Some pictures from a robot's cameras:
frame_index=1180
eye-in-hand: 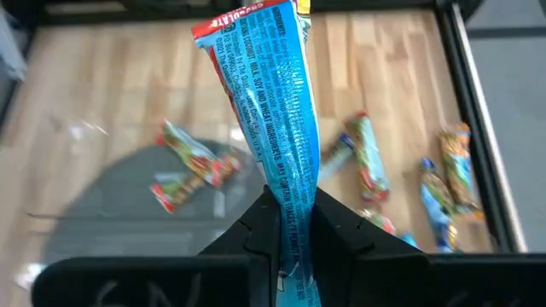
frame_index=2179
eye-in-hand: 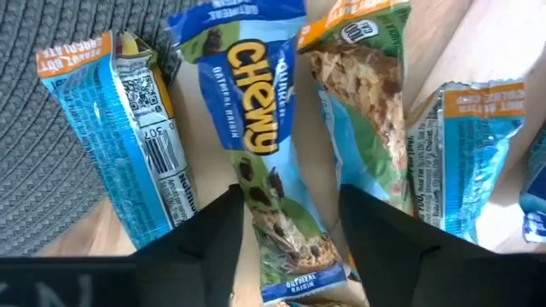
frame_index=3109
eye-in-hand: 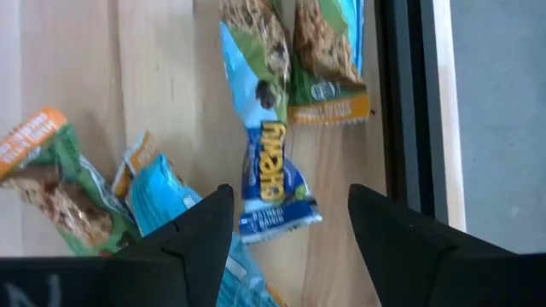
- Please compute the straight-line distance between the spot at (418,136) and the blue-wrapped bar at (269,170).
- 7.5cm.
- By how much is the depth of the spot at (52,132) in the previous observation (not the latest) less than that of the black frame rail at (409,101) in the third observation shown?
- 2.6cm.
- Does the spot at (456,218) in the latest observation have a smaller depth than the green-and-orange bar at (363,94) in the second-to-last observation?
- No.
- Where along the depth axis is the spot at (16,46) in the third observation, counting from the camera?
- 14.1cm.
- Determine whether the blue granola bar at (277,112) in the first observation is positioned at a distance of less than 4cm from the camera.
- No.
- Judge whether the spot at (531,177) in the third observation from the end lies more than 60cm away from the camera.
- Yes.
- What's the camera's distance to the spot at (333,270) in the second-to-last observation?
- 11.6cm.
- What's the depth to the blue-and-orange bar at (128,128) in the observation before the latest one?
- 9.1cm.
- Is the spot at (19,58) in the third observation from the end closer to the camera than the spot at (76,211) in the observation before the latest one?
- No.
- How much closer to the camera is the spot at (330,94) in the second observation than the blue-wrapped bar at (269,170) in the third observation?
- 3.1cm.
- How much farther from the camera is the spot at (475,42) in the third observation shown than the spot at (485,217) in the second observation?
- 90.0cm.
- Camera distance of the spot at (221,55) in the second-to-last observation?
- 7.2cm.
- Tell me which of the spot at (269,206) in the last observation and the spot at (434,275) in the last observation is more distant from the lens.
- The spot at (269,206) in the last observation.
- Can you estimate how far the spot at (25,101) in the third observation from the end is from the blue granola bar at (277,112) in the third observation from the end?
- 57.6cm.
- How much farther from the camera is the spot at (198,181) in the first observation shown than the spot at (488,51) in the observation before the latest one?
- 26.0cm.
